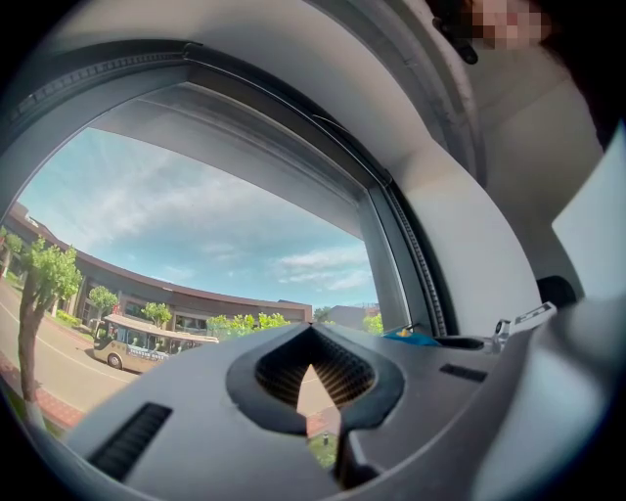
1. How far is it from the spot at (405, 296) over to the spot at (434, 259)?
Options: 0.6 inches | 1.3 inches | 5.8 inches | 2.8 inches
5.8 inches
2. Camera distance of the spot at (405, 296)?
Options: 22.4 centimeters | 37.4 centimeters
37.4 centimeters
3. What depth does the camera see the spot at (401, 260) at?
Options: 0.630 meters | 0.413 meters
0.413 meters
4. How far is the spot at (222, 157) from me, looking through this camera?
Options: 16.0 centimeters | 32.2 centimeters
32.2 centimeters
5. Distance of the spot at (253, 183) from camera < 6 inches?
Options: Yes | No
No
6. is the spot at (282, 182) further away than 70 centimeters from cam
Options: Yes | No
No
